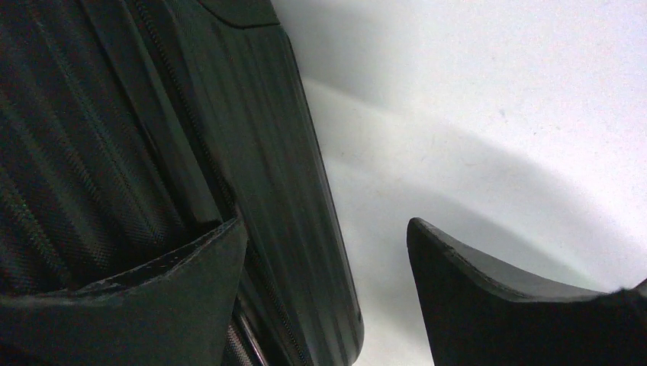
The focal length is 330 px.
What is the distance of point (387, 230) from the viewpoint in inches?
10.23

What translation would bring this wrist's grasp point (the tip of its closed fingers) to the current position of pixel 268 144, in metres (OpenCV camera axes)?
(-0.033, -0.040, 0.041)

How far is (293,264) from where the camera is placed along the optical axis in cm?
20.8

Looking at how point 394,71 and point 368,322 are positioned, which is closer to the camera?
point 394,71

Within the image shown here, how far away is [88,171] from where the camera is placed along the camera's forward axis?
10.8 cm

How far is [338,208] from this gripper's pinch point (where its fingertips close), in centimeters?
13.2

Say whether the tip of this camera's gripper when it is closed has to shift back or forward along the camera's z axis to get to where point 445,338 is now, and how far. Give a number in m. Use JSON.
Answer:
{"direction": "back", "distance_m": 0.050}

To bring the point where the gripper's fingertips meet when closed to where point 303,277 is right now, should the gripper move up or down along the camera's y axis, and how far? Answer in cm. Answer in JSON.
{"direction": "down", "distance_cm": 4.5}

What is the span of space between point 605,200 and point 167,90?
8.52 inches

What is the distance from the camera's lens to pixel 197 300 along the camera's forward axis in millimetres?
94

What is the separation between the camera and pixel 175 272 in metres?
0.084

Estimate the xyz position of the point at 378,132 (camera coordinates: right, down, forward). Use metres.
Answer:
(0.036, -0.035, 0.227)

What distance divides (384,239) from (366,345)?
0.147m

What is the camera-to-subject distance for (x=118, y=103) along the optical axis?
0.116 meters

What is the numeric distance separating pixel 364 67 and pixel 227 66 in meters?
0.091

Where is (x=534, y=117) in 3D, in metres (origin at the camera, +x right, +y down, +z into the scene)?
(0.109, -0.034, 0.170)

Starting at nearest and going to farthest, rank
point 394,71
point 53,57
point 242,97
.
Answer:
point 53,57
point 242,97
point 394,71

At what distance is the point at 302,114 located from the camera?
0.224 m

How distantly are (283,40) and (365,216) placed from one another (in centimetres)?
14.5

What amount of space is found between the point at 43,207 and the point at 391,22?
0.607 ft

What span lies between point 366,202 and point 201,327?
179 millimetres

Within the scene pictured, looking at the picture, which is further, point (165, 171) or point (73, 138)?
point (165, 171)

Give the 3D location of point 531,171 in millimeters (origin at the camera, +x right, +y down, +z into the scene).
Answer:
(114, -7, 182)

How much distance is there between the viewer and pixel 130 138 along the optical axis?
11.9 centimetres

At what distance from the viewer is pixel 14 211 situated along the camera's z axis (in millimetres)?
94

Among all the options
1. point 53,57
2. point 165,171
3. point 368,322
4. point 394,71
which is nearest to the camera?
point 53,57
